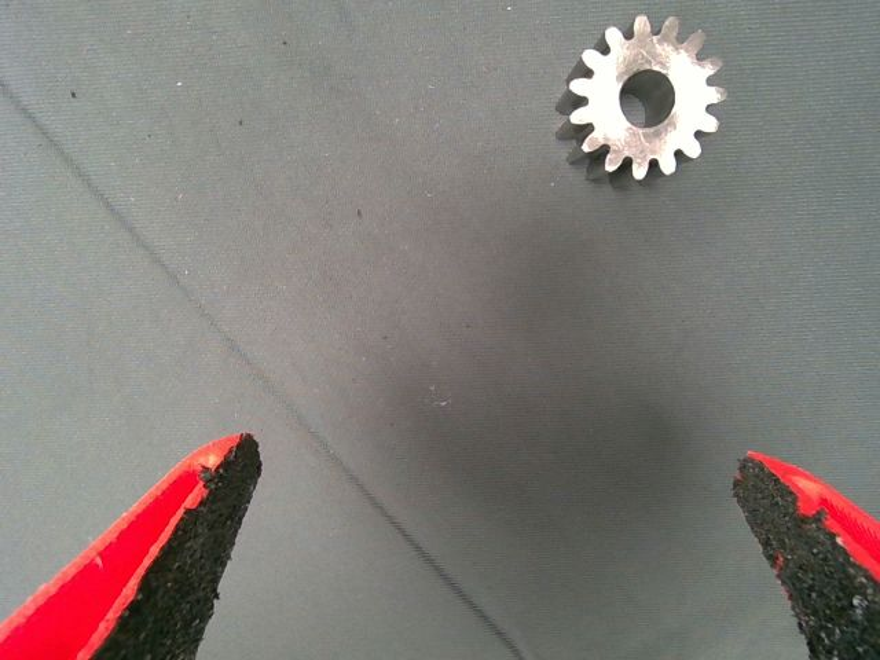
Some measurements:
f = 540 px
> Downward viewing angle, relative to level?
79 degrees.
